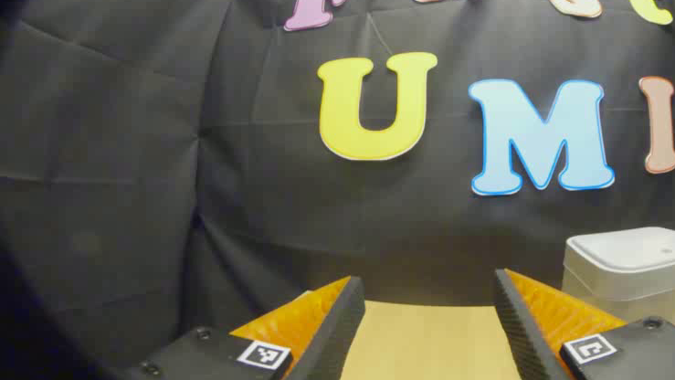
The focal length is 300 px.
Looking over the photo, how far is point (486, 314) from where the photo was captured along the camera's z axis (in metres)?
0.67

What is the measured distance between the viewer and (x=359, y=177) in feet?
2.69

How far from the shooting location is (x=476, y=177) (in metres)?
0.70

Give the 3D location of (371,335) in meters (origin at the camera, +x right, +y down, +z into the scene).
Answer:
(0.054, 0.413, 0.646)

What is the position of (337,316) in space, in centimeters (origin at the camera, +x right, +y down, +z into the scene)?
(-0.4, 6.2, 11.6)

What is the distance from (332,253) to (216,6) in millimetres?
1198

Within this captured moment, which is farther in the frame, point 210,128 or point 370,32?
point 210,128

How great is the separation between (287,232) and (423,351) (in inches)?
21.81

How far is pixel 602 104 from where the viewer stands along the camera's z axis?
0.49 m

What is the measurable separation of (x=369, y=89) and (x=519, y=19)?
1.748ft

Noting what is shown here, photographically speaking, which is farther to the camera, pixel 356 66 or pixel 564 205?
pixel 356 66

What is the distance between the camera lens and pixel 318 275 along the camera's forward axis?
0.90m

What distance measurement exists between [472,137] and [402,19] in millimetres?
486

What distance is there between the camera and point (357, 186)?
32.43 inches

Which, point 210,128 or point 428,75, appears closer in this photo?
point 428,75

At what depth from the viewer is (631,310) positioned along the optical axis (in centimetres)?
20.4

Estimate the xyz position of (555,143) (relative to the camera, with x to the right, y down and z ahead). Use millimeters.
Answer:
(574, -126, 609)

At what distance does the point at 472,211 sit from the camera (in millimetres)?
726

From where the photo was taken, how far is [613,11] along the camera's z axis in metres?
0.43

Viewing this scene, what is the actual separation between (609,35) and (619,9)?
0.16 m

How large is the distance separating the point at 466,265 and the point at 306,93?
75.6 cm
